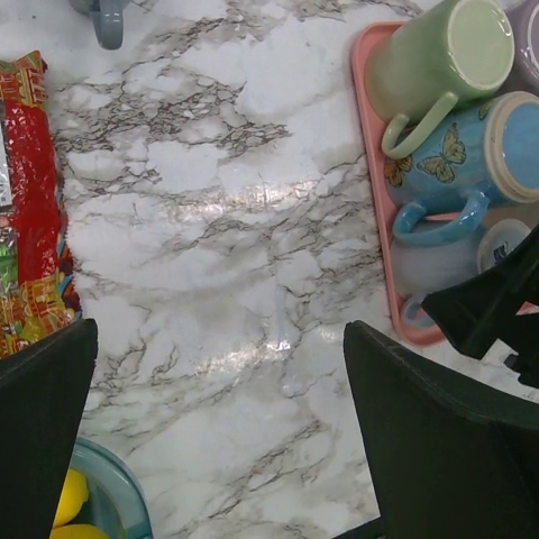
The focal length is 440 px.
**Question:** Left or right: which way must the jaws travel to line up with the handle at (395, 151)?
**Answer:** Right for the handle at (395, 151).

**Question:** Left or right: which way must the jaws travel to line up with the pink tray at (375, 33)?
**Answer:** Right for the pink tray at (375, 33).

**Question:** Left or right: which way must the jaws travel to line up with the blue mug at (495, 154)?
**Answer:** Right for the blue mug at (495, 154).

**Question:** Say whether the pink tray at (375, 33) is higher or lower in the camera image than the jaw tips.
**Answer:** In the camera image, the pink tray at (375, 33) appears higher than the jaw tips.

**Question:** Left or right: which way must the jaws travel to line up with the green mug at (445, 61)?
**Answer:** Right for the green mug at (445, 61).

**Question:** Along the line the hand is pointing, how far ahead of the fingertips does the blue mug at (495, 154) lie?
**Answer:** 7.3 in more.

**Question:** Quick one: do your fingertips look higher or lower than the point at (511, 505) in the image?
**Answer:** In the image, the fingertips appear higher than the point at (511, 505).

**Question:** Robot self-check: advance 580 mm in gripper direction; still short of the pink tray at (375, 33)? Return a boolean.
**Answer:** False

